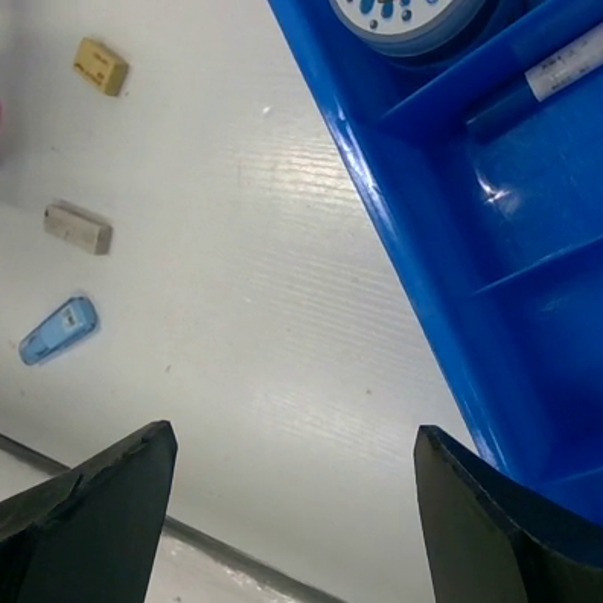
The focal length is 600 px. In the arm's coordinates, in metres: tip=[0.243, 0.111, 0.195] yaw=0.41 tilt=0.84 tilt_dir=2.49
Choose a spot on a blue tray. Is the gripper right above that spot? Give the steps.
Blue tray: pixel (550, 245)
Going straight down, the gripper lands at: (473, 347)
Gap right in the image ≈ 0.034 m
Gap up in the image ≈ 0.051 m
Image right, in the arm's axes = (cos(yaw), sin(yaw)) = (cos(0.41), sin(0.41)) = (0.917, 0.399)
Image up, in the arm's axes = (-sin(yaw), cos(yaw)) = (-0.399, 0.917)
Move = gap right · image right + gap up · image up = 0.034 · (0.917, 0.399) + 0.051 · (-0.399, 0.917) = (0.011, 0.060) m
Target = tip + move = (0.243, 0.111) + (0.011, 0.060) = (0.254, 0.171) m
Length of the move = √(0.011² + 0.060²) = 0.061 m
Lined up (within 0.02 m)? 0.061 ≥ 0.02, so no
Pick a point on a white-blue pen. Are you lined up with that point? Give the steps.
White-blue pen: pixel (567, 63)
Going straight down, the gripper lands at: (473, 347)
Gap right in the image ≈ 0.039 m
Gap up in the image ≈ 0.125 m
Image right, in the arm's axes = (cos(yaw), sin(yaw)) = (cos(0.41), sin(0.41)) = (0.917, 0.399)
Image up, in the arm's axes = (-sin(yaw), cos(yaw)) = (-0.399, 0.917)
Move = gap right · image right + gap up · image up = 0.039 · (0.917, 0.399) + 0.125 · (-0.399, 0.917) = (-0.014, 0.130) m
Target = tip + move = (0.243, 0.111) + (-0.014, 0.130) = (0.229, 0.241) m
Length of the move = √((-0.014)² + 0.130²) = 0.131 m
Lined up (within 0.02 m)? 0.131 ≥ 0.02, so no
